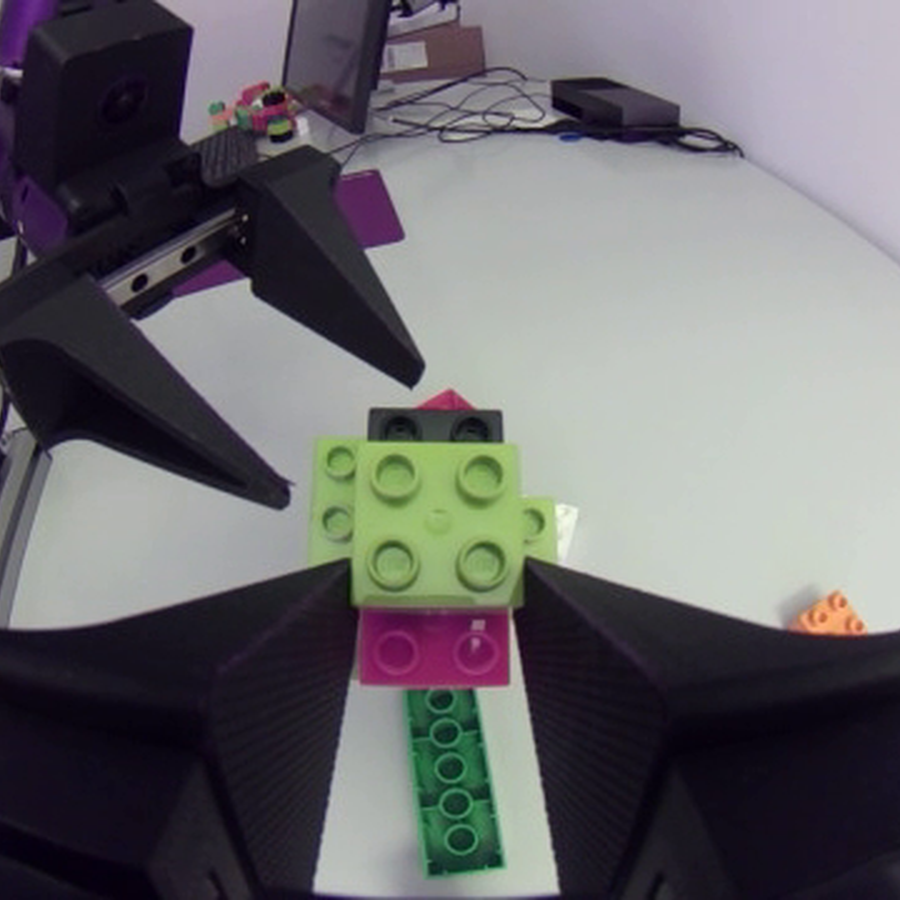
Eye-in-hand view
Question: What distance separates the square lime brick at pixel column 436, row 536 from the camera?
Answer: 102 mm

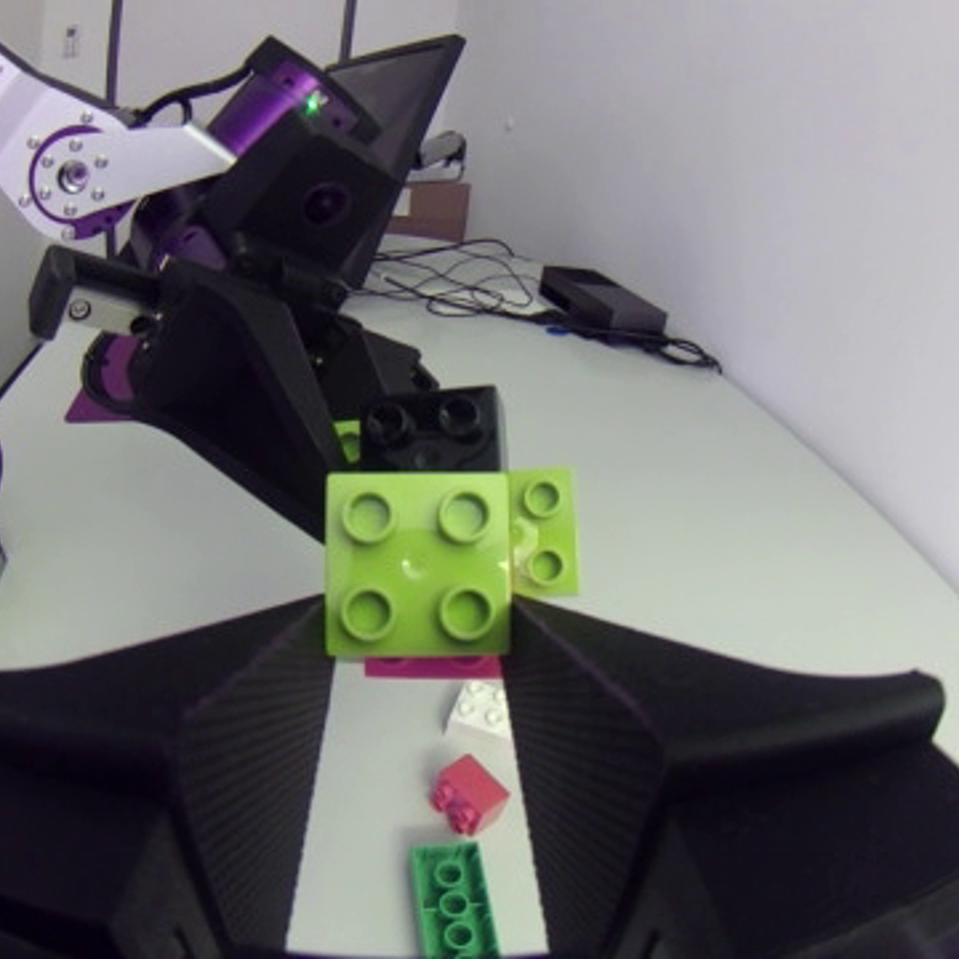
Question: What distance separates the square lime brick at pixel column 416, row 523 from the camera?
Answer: 110 mm

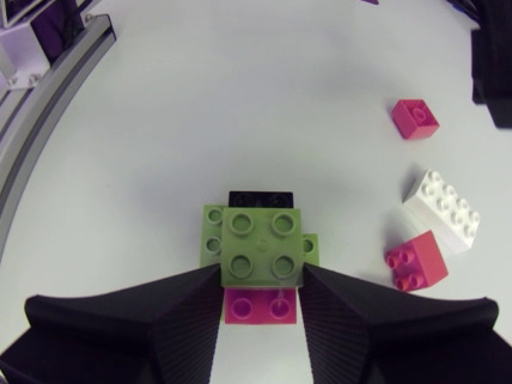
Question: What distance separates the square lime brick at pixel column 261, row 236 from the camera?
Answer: 103 mm

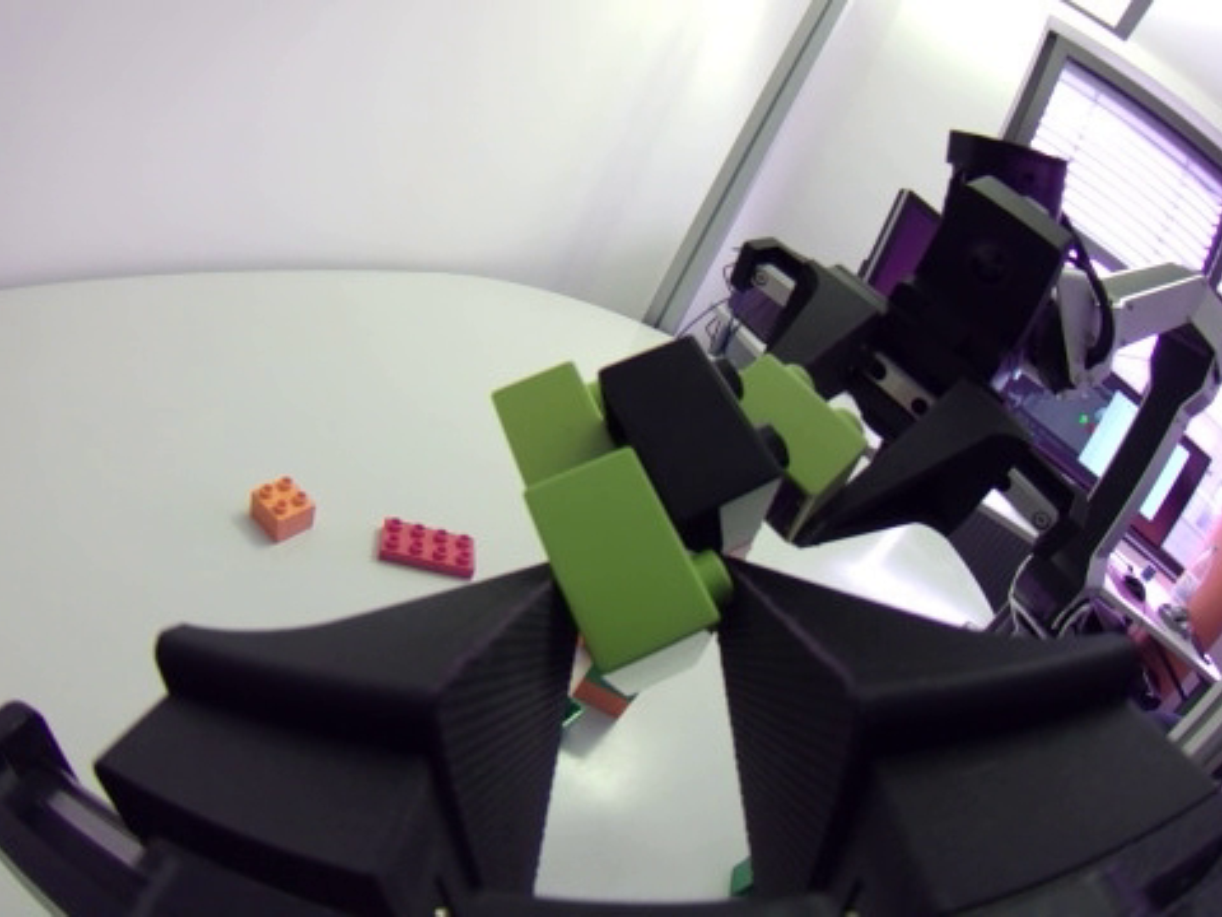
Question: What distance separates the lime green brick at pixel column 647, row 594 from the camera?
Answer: 84 mm

